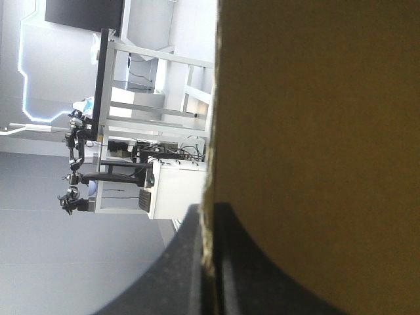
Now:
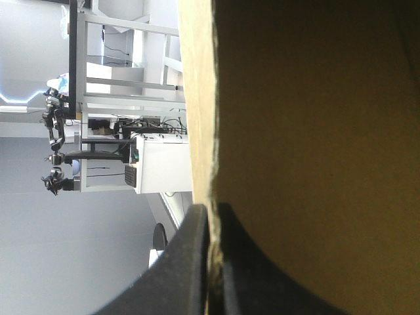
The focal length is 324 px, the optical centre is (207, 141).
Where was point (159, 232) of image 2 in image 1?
hidden
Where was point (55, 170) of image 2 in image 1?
[71, 190]
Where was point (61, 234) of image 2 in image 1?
[71, 255]
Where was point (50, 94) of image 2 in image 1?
[75, 115]
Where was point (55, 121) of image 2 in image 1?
[76, 142]
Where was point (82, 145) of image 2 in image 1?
[100, 166]
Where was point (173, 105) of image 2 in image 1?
[191, 132]
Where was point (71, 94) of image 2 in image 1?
[95, 117]
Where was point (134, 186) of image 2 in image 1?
[147, 210]
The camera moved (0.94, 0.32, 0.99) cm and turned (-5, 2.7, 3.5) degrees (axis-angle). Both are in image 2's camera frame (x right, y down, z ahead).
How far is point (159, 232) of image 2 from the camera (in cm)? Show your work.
In image 1: hidden, so can't triangulate
Depth ≈ 250.9 cm
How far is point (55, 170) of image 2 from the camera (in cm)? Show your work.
In image 1: (71, 190)
Lens distortion: small
Corrected for the turn = (71, 190) rotated by (5, -2.7, -3.5) degrees = (57, 171)
Shift in x = 57 - 55 = 2 px, too small to triangulate
Depth ≈ 279.1 cm
